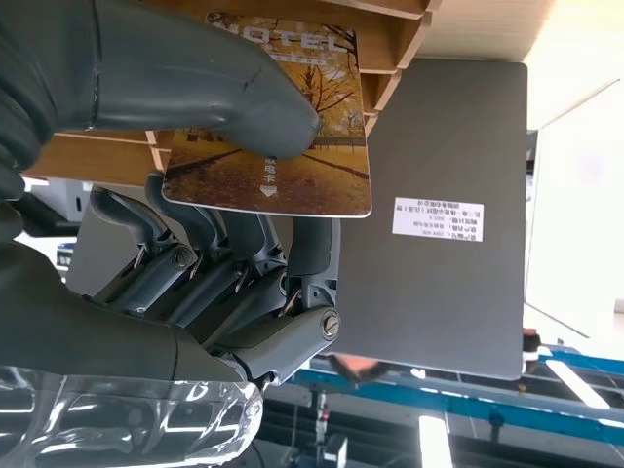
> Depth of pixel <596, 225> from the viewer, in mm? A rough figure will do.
404
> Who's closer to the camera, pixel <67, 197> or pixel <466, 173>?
pixel <466, 173>
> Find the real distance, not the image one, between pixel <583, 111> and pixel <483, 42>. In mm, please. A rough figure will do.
189
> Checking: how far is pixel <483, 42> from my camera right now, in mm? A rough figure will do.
325
